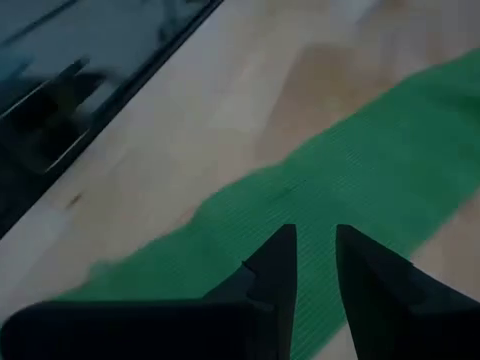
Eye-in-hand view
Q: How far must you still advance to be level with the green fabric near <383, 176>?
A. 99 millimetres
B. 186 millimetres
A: A.
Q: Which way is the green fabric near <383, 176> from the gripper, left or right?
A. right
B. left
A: A.
